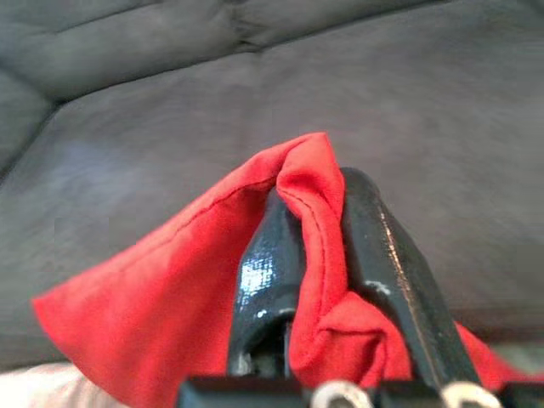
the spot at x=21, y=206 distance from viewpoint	51.1 cm
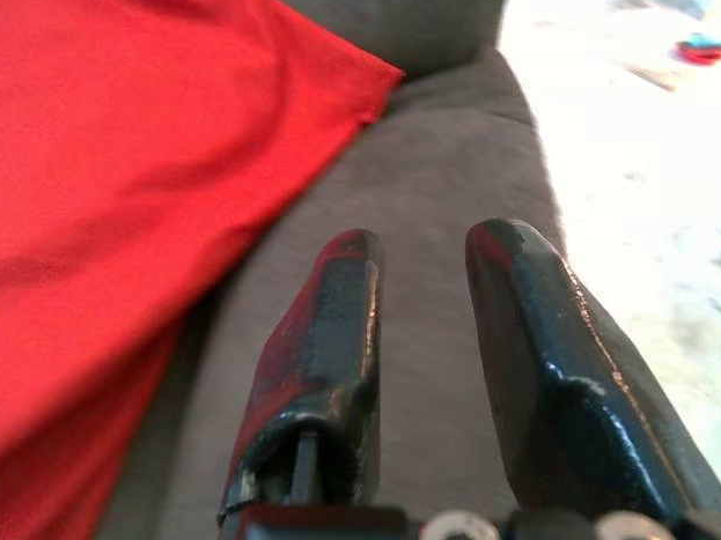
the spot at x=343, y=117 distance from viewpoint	38.6 cm
